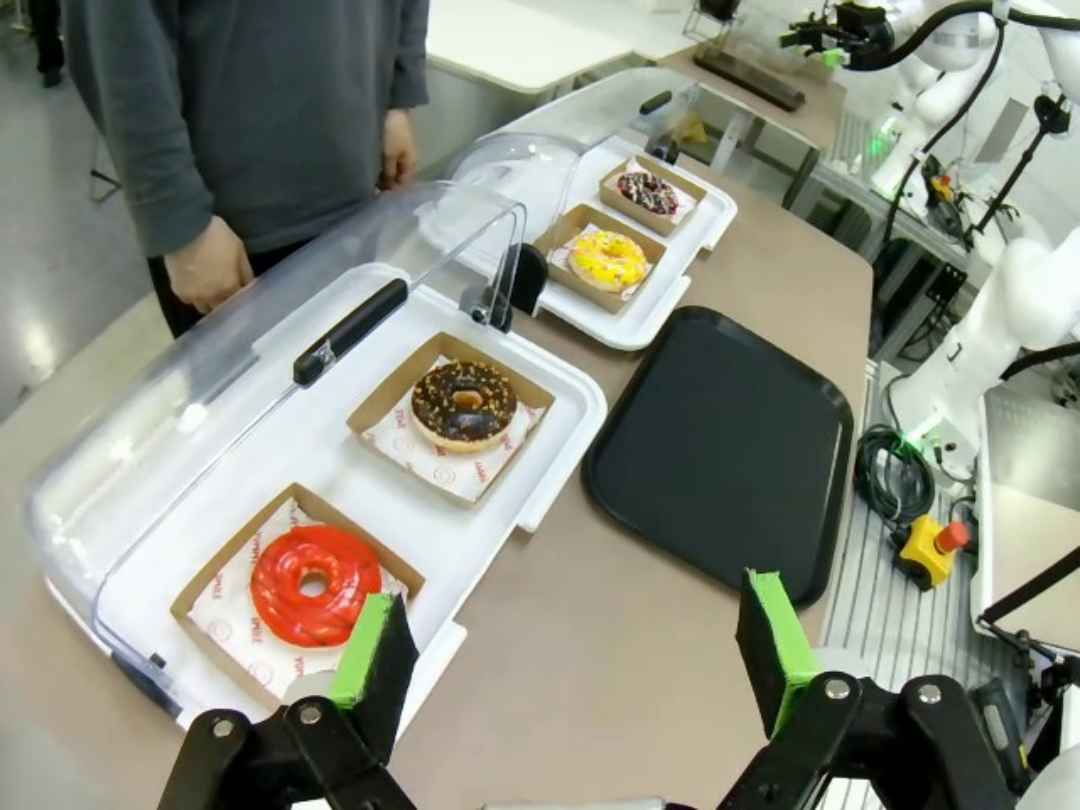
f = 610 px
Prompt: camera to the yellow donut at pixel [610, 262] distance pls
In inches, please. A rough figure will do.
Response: 28in.

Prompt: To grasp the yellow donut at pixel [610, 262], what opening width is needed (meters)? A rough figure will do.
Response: 0.09m.

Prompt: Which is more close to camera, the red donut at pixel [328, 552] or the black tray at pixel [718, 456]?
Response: The red donut.

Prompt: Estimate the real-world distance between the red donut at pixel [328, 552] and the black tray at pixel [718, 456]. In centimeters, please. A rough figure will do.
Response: 39cm.

